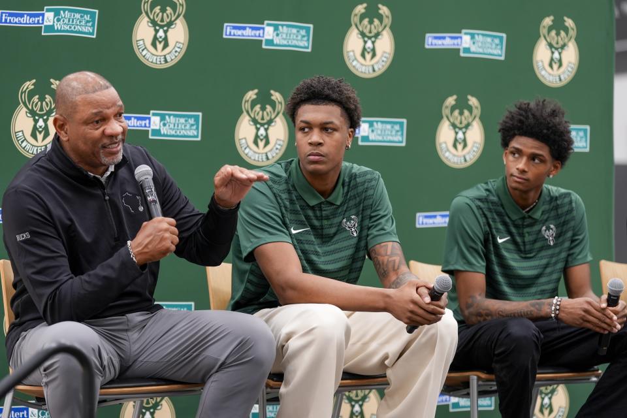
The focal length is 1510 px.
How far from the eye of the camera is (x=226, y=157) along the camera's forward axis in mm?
7660

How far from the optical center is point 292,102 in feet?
20.4

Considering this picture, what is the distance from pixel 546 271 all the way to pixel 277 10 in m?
2.11

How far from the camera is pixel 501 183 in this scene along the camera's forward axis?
6734 mm

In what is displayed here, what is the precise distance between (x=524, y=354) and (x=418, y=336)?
532mm

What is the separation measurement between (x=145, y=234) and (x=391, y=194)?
11.8ft

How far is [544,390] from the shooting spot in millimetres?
8453

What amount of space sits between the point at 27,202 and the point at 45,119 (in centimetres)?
259

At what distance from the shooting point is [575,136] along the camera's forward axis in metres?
8.62

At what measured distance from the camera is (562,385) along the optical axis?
8.51 m

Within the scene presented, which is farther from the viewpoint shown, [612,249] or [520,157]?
[612,249]

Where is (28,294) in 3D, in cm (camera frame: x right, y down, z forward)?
(-94, 28, 500)

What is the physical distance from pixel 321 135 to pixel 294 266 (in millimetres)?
744

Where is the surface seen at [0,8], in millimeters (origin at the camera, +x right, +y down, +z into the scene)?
(-1490, -956, 7195)

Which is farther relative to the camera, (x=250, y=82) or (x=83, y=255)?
(x=250, y=82)

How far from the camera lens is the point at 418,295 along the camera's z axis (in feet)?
16.4

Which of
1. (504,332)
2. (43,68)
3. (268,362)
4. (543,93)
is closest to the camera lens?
(268,362)

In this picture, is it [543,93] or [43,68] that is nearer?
[43,68]

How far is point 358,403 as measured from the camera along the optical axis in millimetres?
8039

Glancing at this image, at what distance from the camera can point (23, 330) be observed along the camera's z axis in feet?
16.3

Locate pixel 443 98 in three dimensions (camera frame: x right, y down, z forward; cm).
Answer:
(71, -60, 826)

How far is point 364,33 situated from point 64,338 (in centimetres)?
397

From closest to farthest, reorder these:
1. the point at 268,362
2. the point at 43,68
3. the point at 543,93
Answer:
the point at 268,362
the point at 43,68
the point at 543,93
